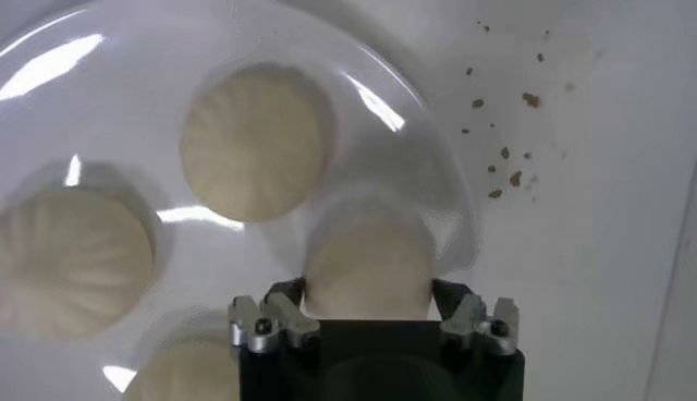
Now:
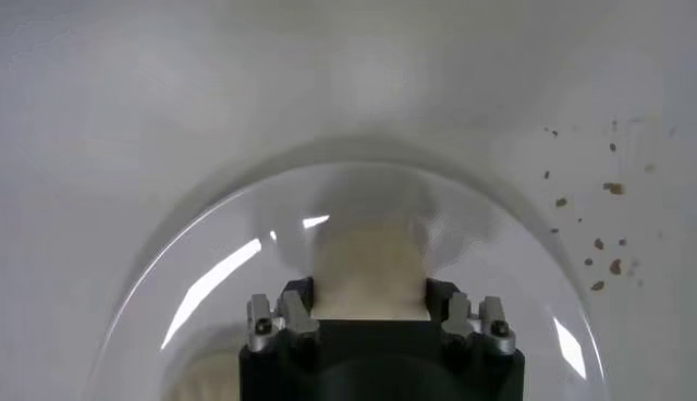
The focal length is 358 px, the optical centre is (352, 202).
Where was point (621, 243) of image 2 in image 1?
[526, 156]
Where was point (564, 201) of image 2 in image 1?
[481, 102]
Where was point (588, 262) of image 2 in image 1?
[491, 169]
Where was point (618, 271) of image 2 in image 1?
[517, 183]
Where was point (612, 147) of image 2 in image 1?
[540, 57]
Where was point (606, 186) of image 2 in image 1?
[524, 97]
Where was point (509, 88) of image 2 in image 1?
out of view
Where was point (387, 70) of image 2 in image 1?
out of view
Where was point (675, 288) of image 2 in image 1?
[564, 208]
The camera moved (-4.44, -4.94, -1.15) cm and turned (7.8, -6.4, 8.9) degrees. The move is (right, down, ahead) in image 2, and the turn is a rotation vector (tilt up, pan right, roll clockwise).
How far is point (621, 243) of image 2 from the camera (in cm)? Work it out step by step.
Match in image 1: (526, 156)
Lens distortion: small
With the camera's turn undone = (526, 156) rotated by (-7.8, 6.4, -8.9) degrees = (569, 173)
Disparity in y = 173 − 243 = -70 px
Pixels from centre = 173 − 202 = -29 px
Depth = (focal length × move down − pixels from centre × move ahead) ÷ disparity = (358 × (-4.94) − (-29) × (-1.15)) ÷ (-70) = (-1768.52 − 33.35) ÷ (-70) = -1801.87 ÷ (-70) = 25.7 cm
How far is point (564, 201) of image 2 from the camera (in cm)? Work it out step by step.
Match in image 1: (481, 102)
Lens distortion: small
With the camera's turn undone = (481, 102) rotated by (-7.8, 6.4, -8.9) degrees = (509, 128)
Disparity in y = 128 − 201 = -73 px
Pixels from centre = 128 − 202 = -74 px
Depth = (focal length × move down − pixels from centre × move ahead) ÷ disparity = (358 × (-4.94) − (-74) × (-1.15)) ÷ (-73) = (-1768.52 − 85.1) ÷ (-73) = -1853.62 ÷ (-73) = 25.4 cm
